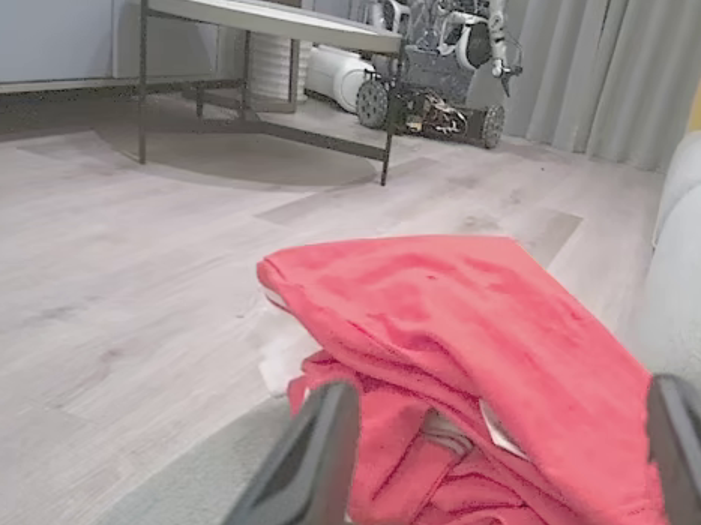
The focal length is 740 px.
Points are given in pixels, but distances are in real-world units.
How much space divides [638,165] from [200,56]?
2.15 metres

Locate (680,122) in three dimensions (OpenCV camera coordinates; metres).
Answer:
(1.632, -0.712, 3.504)

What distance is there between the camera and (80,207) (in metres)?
1.83

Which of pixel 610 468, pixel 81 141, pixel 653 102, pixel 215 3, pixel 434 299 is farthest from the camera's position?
pixel 653 102

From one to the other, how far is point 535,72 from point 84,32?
221.5cm

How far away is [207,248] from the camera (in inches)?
66.85

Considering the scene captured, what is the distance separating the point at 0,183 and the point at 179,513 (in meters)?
1.75

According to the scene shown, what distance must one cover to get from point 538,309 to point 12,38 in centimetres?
211.7

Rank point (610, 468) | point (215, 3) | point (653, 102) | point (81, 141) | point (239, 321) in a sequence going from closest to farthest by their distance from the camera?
point (610, 468), point (239, 321), point (215, 3), point (81, 141), point (653, 102)

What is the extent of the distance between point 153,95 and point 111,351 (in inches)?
83.70

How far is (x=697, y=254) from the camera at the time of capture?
3.227ft

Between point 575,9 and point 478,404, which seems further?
point 575,9

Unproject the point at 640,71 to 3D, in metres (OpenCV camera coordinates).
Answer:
(1.424, -0.957, 3.540)

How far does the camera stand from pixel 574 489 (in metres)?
0.29

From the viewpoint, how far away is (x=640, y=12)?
137.16 inches

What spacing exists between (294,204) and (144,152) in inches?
21.63

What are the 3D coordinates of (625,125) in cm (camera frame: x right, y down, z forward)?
(138.6, -70.7, 362.8)

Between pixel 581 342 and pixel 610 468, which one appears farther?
pixel 581 342

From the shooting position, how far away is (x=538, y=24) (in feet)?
12.14

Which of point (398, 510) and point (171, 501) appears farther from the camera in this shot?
point (171, 501)

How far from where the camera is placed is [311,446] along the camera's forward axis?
0.09 m

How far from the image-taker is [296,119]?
328.7 cm

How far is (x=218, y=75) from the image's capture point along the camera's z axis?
9.678 ft
